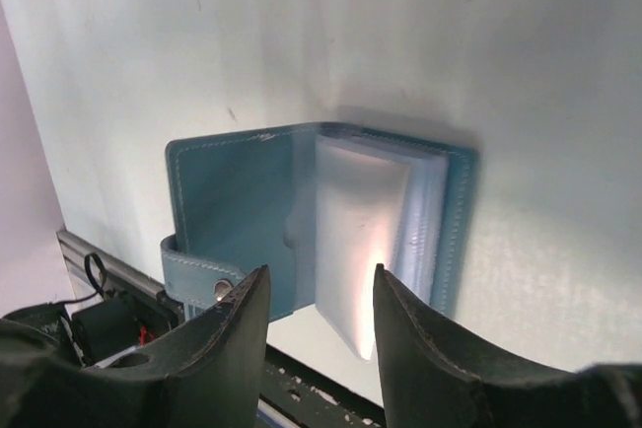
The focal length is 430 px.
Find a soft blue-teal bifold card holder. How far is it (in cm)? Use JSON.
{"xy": [320, 200], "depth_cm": 21.6}
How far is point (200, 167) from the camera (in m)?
0.18
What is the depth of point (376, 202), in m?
0.19
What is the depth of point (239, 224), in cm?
19.7
